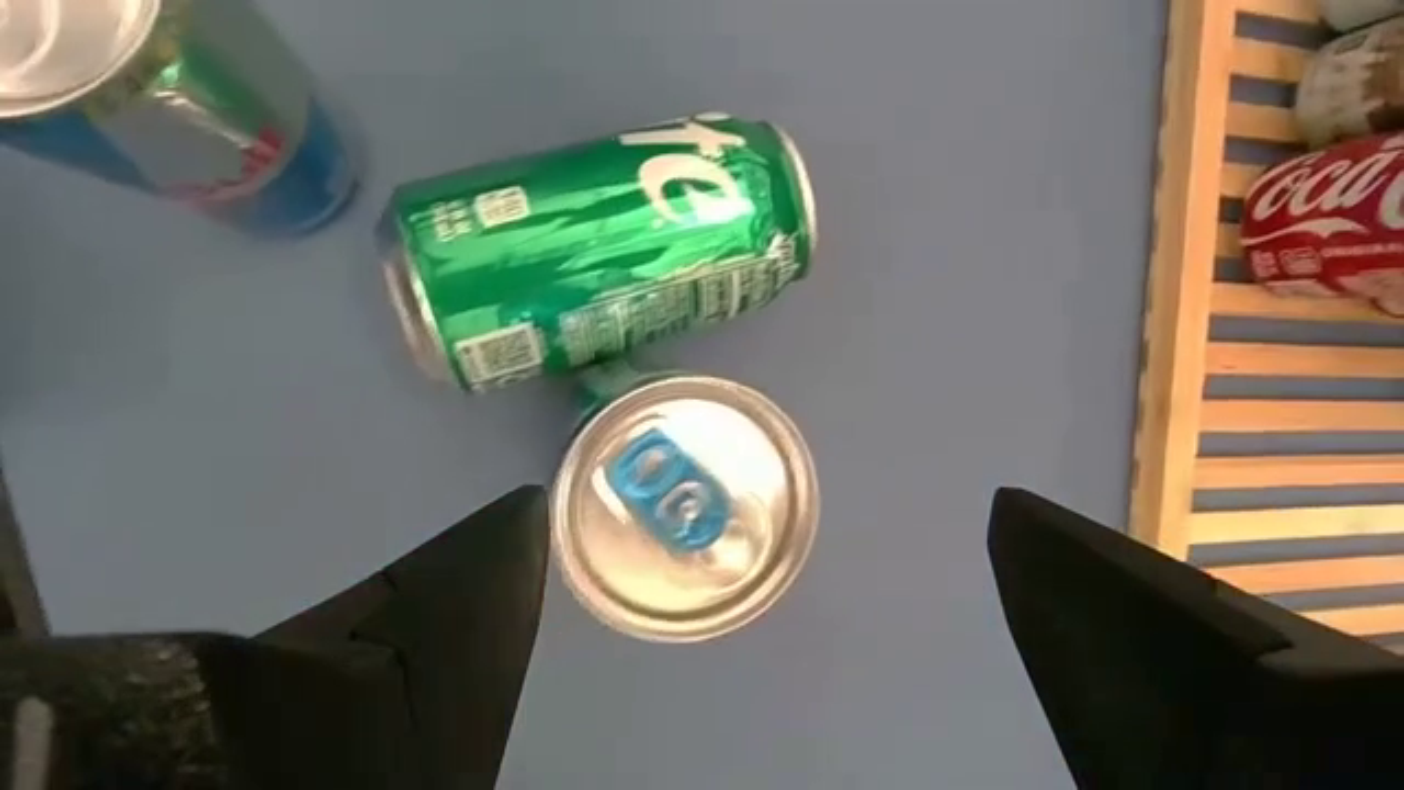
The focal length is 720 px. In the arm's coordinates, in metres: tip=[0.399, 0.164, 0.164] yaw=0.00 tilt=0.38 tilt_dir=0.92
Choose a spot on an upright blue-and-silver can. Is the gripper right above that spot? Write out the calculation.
Upright blue-and-silver can: pixel (683, 505)
Where the gripper would land: (740, 496)
Gap right in the picture ≈ -0.011 m
Gap up in the picture ≈ -0.001 m
Picture right, in the arm's axes = (cos(yaw), sin(yaw)) = (cos(0.00), sin(0.00)) = (1.000, 0.000)
Picture up, in the arm's axes = (-sin(yaw), cos(yaw)) = (0.000, 1.000)
Move = gap right * picture right + gap up * picture up = -0.011 * (1.000, 0.000) + (-0.001) * (0.000, 1.000) = (-0.011, -0.001) m
New position = tip + move = (0.399, 0.164) + (-0.011, -0.001) = (0.388, 0.163) m
Distance to move = sqrt((-0.011)^2 + (-0.001)^2) = 0.011 m
Lined up (within 0.02 m)? 0.011 < 0.02, so yes
